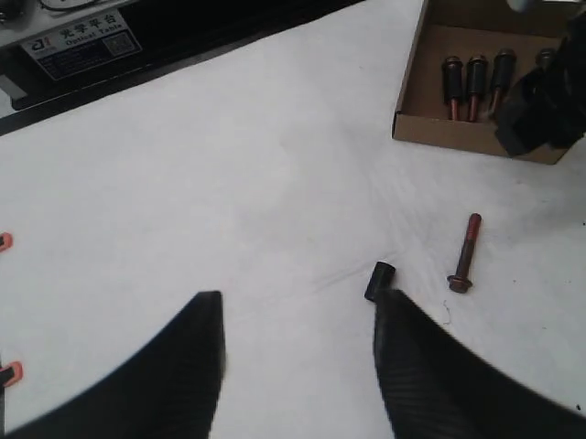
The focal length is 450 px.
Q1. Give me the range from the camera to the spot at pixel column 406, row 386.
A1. around 9.2 centimeters

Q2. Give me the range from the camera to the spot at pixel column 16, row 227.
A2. around 49.1 centimeters

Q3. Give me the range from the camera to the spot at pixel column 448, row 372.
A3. around 7.7 centimeters

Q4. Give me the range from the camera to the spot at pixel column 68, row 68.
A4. around 54.4 centimeters

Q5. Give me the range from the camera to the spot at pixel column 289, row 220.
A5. around 44.6 centimeters

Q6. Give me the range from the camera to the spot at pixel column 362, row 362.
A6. around 38.8 centimeters

